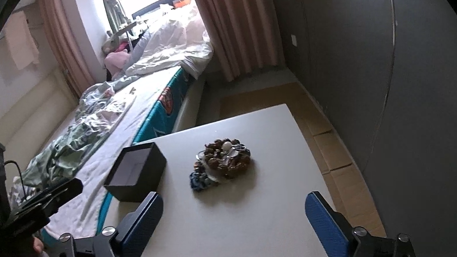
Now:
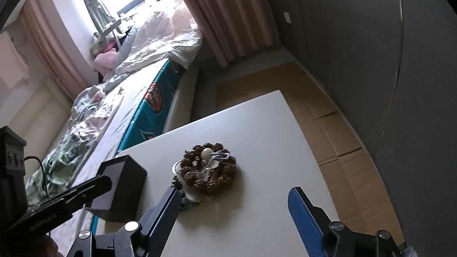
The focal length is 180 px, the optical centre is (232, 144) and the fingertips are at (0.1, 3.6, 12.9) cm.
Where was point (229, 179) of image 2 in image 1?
[245, 165]
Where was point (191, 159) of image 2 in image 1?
[214, 149]
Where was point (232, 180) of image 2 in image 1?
[247, 167]
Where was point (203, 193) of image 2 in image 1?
[222, 176]
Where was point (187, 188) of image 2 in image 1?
[209, 171]
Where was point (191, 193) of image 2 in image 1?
[213, 175]
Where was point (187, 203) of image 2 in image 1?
[208, 183]
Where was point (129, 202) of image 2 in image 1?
[151, 182]
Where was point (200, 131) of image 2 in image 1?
[216, 131]
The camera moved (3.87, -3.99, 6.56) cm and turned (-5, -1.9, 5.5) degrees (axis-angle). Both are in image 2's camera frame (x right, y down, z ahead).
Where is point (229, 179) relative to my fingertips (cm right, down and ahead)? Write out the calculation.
Same point in image 1: (245, 165)
Lens distortion: small
Corrected for the turn = (245, 165) rotated by (5, 1.9, -5.5) degrees = (252, 148)
Disparity in y = 148 − 179 = -31 px
Pixels from centre = 148 − 144 = 4 px
Depth = (focal length × move down − pixels from centre × move ahead) ÷ disparity = (180 × (-3.99) − 4 × 6.56) ÷ (-31) = (-718.2 − 26.24) ÷ (-31) = -744.44 ÷ (-31) = 24.0 cm
Right of the camera = (x − centre x) × depth ÷ focal length = (229 − 232) × 24.0 ÷ 180 = -0.4 cm
Down from the camera = (y − centre y) × depth ÷ focal length = (179 − 144) × 24.0 ÷ 180 = 4.7 cm
From the fingertips = (right, down, depth) − fingertips = (-0.4, 4.7, 24.0) − (0.1, 3.6, 12.9) = (-0.5, 1.1, 11.1) cm
If I closed now, would that point be between the fingertips? no
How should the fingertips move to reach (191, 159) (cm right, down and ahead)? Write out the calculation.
Same point in image 1: (214, 149)
Lens distortion: small
Corrected for the turn = (214, 149) rotated by (5, 1.9, -5.5) degrees = (220, 135)
Disparity in x = 220 − 191 = 29 px
Pixels from centre = 220 − 232 = -12 px
Depth = (focal length × move right − pixels from centre × move ahead) ÷ disparity = (180 × 3.87 − (-12) × 6.56) ÷ 29 = (696.6 − (-78.72)) ÷ 29 = 775.32 ÷ 29 = 26.7 cm
Right of the camera = (x − centre x) × depth ÷ focal length = (191 − 232) × 26.7 ÷ 180 = -6.1 cm
Down from the camera = (y − centre y) × depth ÷ focal length = (159 − 144) × 26.7 ÷ 180 = 2.2 cm
From the fingertips = (right, down, depth) − fingertips = (-6.1, 2.2, 26.7) − (0.1, 3.6, 12.9) = (-6.2, -1.4, 13.8) cm
If I closed now, would that point be between the fingertips? no
